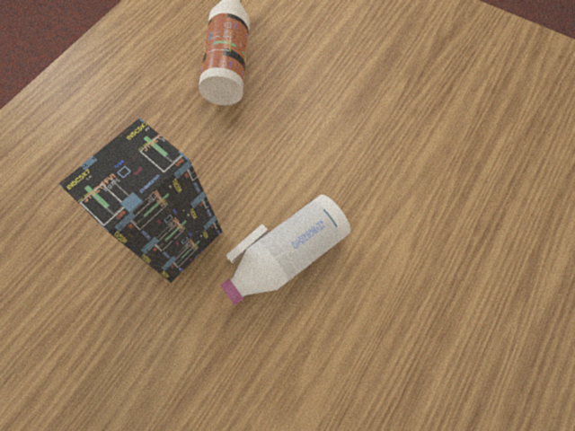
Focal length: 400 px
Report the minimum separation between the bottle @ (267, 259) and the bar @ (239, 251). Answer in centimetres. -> About 1.3cm
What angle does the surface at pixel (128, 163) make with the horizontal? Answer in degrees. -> About 0 deg
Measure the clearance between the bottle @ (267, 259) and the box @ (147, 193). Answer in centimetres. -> About 5.1cm
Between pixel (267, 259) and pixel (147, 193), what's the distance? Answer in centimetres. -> About 16.3cm
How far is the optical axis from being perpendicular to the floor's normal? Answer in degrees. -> About 68 deg
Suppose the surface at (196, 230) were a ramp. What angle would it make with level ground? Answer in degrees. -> About 90 deg
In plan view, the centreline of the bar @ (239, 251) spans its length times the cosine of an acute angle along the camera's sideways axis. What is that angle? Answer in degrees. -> About 44 deg
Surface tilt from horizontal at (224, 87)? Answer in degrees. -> About 90 deg
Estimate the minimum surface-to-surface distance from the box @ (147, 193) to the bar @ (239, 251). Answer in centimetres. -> About 3.0cm
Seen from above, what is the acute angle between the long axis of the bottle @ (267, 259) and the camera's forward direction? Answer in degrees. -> About 53 deg
